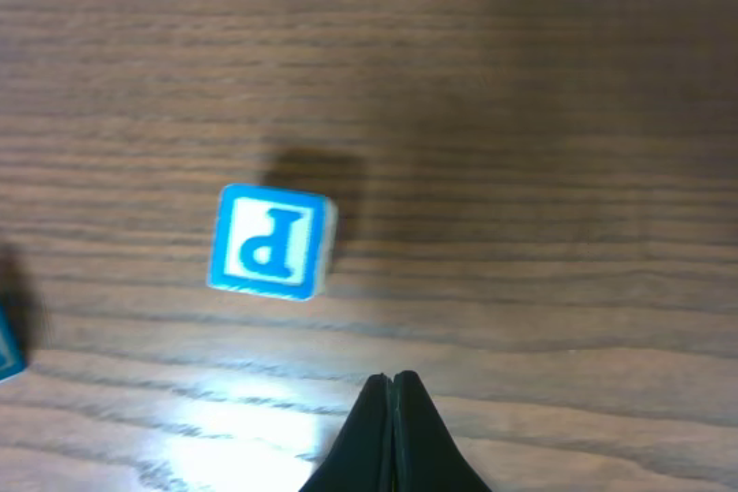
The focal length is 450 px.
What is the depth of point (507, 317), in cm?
15.7
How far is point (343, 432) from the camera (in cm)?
7.1
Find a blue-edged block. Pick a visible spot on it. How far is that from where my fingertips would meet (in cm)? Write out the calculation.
Where the fingertips would meet: pixel (385, 407), depth ≈ 9.5 cm
Blue-edged block: pixel (276, 223), depth ≈ 12.4 cm
Ahead = object depth − fingertip depth = 12.4 − 9.5 = 2.9 cm
Right of the fingertips ≈ -3.1 cm
Down from the fingertips ≈ -4.1 cm
Straight-line distance = √(ahead² + right² + down²) = √(2.9² + (-3.1)² + (-4.1)²) = 5.9 cm
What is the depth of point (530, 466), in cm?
15.7
